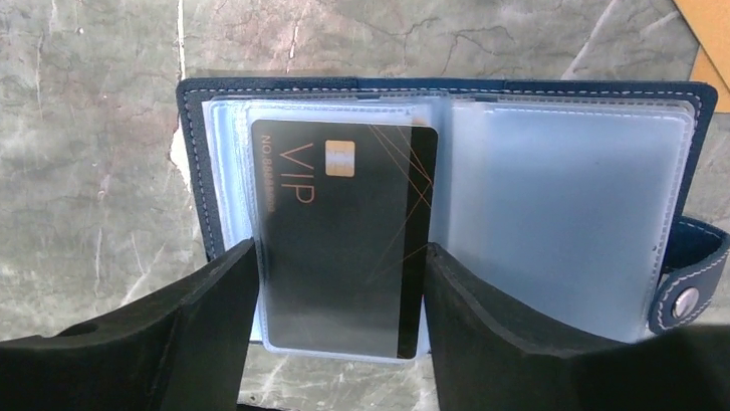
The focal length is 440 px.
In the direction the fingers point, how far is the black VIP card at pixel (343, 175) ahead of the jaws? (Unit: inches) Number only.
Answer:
0.3
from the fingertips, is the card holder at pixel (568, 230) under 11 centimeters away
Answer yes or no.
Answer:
yes
